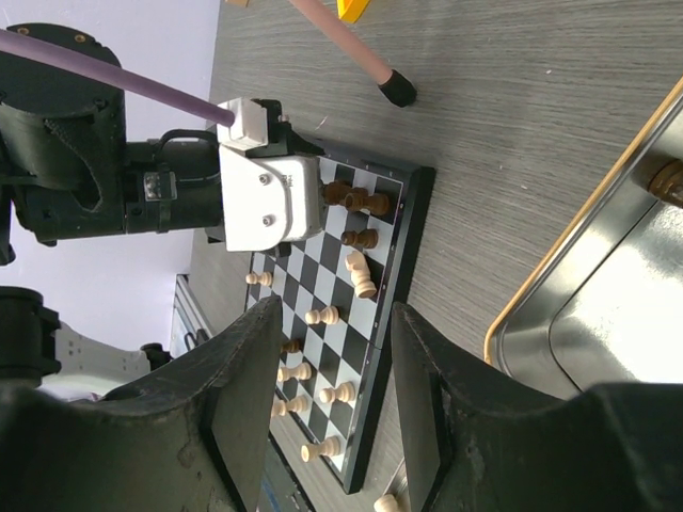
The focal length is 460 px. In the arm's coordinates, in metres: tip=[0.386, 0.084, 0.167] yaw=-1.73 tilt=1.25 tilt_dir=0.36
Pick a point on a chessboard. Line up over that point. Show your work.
Chessboard: pixel (345, 347)
Where the gripper would land: (586, 305)
Offset right in the picture ~ -0.209 m
Offset up in the picture ~ -0.038 m
Picture right, in the arm's axes = (cos(yaw), sin(yaw)) = (cos(-1.73), sin(-1.73)) = (-0.159, -0.987)
Picture up, in the arm's axes = (-sin(yaw), cos(yaw)) = (0.987, -0.159)
Move = offset right * picture right + offset up * picture up = -0.209 * (-0.159, -0.987) + (-0.038) * (0.987, -0.159) = (-0.004, 0.212) m
New position = tip + move = (0.386, 0.084) + (-0.004, 0.212) = (0.382, 0.296) m
Distance to move = sqrt((-0.004)**2 + 0.212**2) = 0.212 m
Already lined up (within 0.02 m)? 0.212 >= 0.02, so no
